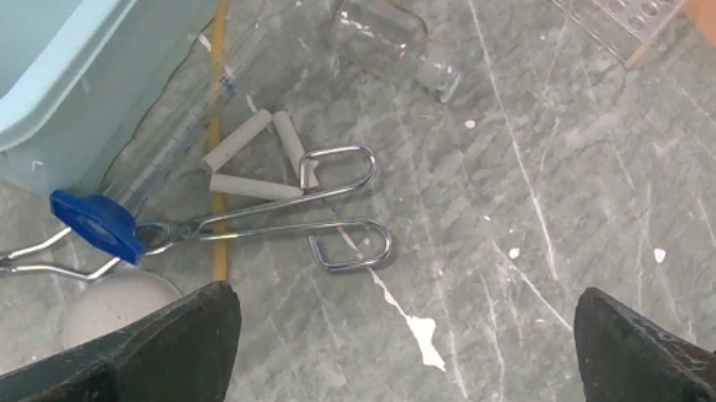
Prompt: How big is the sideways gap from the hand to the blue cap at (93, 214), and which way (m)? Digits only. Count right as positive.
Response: -0.163

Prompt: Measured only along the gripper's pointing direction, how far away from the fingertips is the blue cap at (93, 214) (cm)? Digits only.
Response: 11.5

